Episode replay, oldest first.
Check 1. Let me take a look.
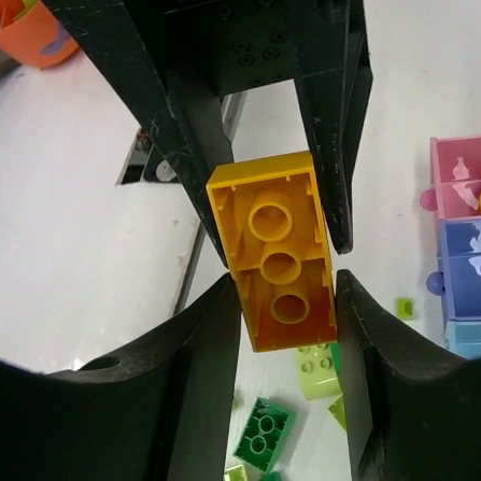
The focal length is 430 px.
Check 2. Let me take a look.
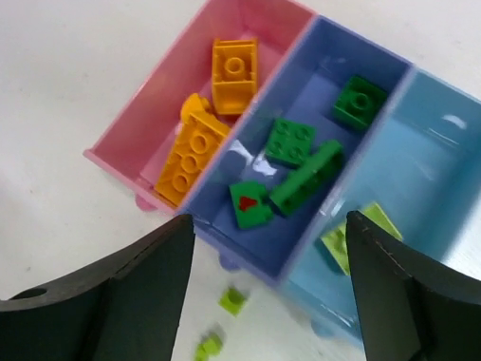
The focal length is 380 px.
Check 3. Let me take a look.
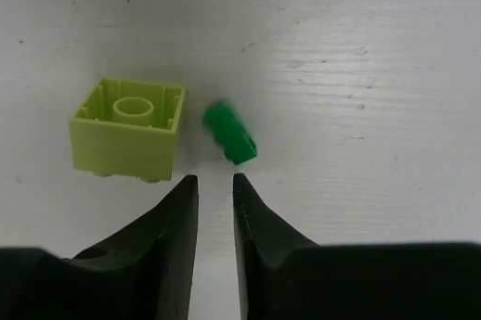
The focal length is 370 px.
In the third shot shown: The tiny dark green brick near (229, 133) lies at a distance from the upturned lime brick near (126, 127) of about 5 cm.
